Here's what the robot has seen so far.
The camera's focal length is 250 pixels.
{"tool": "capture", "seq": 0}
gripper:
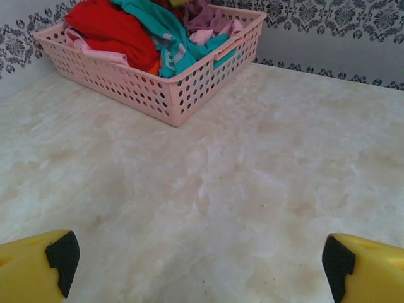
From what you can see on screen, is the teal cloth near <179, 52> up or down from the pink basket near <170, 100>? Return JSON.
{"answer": "up"}
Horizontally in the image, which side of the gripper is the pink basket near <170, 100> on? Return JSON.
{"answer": "left"}
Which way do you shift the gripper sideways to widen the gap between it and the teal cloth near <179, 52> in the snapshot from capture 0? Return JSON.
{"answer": "right"}
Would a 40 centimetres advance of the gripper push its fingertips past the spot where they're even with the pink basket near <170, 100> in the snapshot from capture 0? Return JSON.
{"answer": true}
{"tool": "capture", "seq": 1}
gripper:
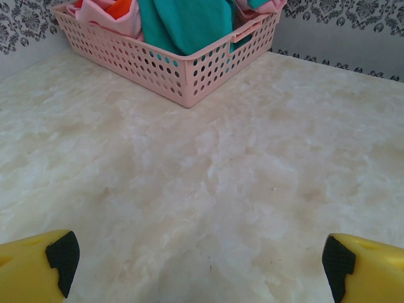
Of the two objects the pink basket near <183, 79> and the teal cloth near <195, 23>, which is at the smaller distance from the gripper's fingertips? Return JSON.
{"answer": "pink basket"}
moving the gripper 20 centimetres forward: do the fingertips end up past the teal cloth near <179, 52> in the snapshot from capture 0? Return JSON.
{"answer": false}
